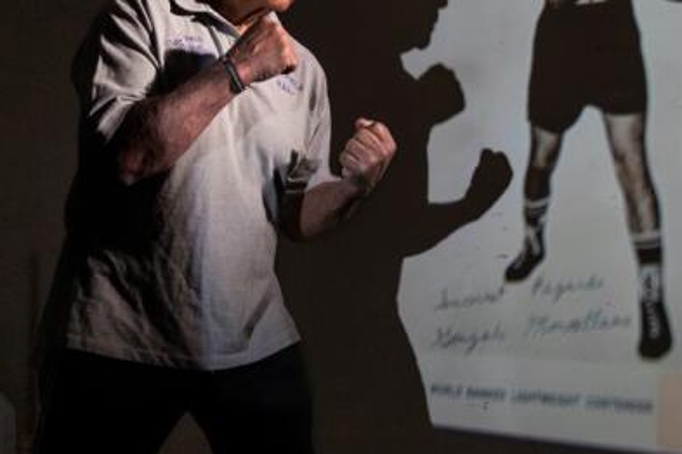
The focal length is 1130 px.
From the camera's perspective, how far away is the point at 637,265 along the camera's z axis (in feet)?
8.44

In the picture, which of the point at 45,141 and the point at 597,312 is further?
the point at 45,141

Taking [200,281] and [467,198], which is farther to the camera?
[467,198]

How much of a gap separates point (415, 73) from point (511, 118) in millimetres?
299

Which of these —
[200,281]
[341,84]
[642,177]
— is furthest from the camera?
[341,84]

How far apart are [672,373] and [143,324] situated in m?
1.21

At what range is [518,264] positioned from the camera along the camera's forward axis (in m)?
2.74

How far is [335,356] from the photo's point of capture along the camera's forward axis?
303cm

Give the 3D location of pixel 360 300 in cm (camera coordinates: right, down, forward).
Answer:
(5, 20, 300)

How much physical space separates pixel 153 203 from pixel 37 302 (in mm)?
1970

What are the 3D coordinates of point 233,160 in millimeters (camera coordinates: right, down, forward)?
(-199, -123, 2067)

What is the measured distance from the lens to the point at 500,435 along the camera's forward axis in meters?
2.75

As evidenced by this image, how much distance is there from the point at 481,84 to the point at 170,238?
1113 mm

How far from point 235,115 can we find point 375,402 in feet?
3.75

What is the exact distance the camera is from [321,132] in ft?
7.47

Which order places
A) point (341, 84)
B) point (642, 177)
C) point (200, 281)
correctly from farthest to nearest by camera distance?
point (341, 84)
point (642, 177)
point (200, 281)

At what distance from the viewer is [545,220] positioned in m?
2.71

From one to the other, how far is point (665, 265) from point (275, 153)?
96 centimetres

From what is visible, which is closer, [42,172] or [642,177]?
[642,177]

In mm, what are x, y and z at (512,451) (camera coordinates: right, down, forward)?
(412, 541, 2729)

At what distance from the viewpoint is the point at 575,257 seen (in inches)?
105

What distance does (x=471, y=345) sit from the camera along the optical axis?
280 cm

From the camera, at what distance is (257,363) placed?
205 centimetres
